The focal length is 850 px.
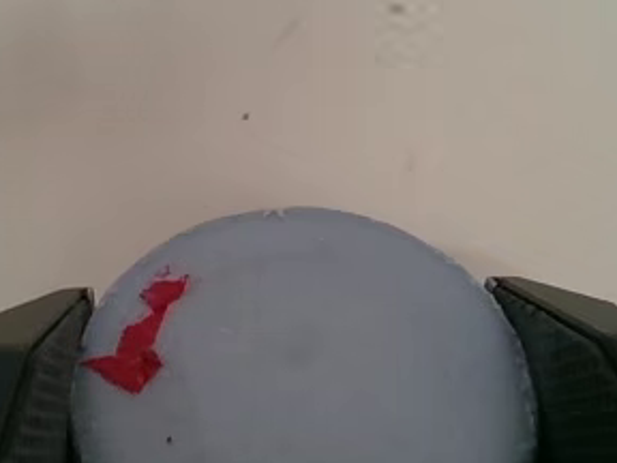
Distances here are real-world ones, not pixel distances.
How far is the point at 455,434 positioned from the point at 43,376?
0.039m

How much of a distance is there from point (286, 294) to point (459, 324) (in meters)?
0.018

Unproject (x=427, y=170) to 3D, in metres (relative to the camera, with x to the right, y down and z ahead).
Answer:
(0.019, -0.010, 0.143)

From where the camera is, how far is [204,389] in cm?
8.4

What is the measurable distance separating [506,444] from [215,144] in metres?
0.081

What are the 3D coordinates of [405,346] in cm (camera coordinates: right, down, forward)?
(1.0, 1.2, 8.8)

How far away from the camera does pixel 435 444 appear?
0.081 meters

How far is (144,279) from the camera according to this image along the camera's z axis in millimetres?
94

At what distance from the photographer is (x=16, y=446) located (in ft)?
0.215

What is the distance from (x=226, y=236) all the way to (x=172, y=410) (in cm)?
2.3

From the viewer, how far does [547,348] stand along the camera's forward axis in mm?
85

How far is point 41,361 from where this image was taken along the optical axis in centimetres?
7.5

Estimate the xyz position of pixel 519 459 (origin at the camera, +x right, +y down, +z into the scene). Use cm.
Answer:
(2.0, 2.2, 8.3)

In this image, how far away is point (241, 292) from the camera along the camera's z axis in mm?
92

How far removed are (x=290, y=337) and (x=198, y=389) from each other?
0.011 metres

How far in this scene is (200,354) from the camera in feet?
0.284

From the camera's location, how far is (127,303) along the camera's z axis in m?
0.091
